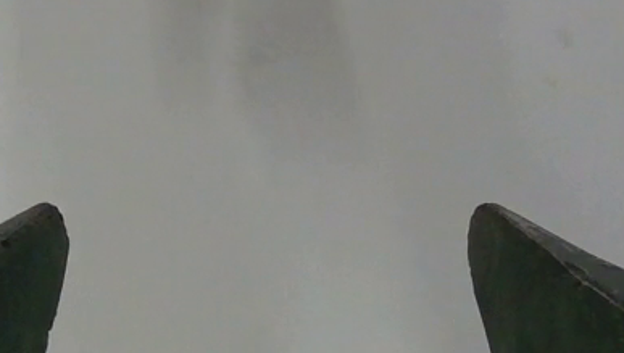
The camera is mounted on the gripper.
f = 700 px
Are the camera and the point at (220, 129) separated by more than 70 cm?
A) No B) Yes
Answer: A
What's the depth to the point at (324, 141)?
A) 63.1 cm B) 136.0 cm C) 13.6 cm D) 29.3 cm
Answer: D
Say the depth of the point at (244, 271).
A) 9.6 cm B) 16.3 cm C) 5.6 cm D) 27.8 cm
Answer: D
Does the point at (431, 29) sit beyond the 60 cm mark from the camera?
A) No B) Yes
Answer: A
Distance of the point at (510, 168) relative to the point at (55, 121)?
A) 19.7 cm B) 10.5 cm
Answer: A
What's the z-distance of the point at (510, 168) from the camera?
A) 6.4 cm B) 10.6 cm C) 28.3 cm D) 17.3 cm
Answer: C
